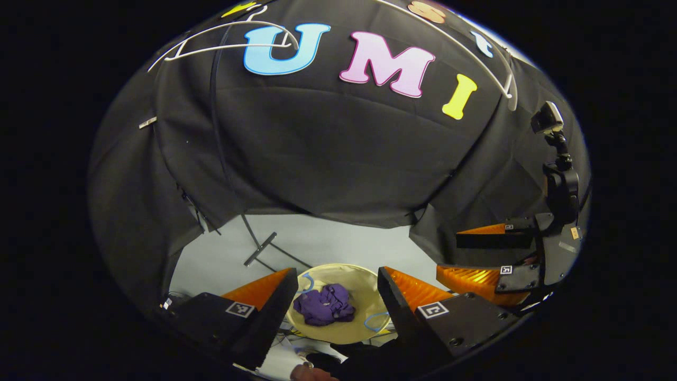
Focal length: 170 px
Query: Distance, the point at column 397, row 69 to the point at column 208, row 232 in millimeters?
Result: 1549 millimeters
Query: How far into the scene is the point at column 392, row 73, counting from the camera in millimeters?
Result: 435 millimeters
Query: Measure how much further back the point at column 247, row 266 is relative to the point at column 262, row 85. Report lengths in millimeters.
Result: 412 millimeters
Query: Which is further off, the point at column 410, row 145 or the point at column 229, row 95?
Result: the point at column 410, row 145
Query: how far away is the point at column 208, row 232 from the camera in this shot
Report lengths in millimeters.
Result: 968 millimeters
Query: Less than 200 millimeters from the camera: is that where the point at column 397, row 69 is?
Result: nope
Query: How far is the point at column 229, row 95 away from the point at column 247, row 266 in millimeters?
Result: 1032 millimeters
Query: Measure the straight-line distance from the point at column 410, row 145 to the point at column 262, row 85. Report lengths in millimeters.
Result: 634 millimeters
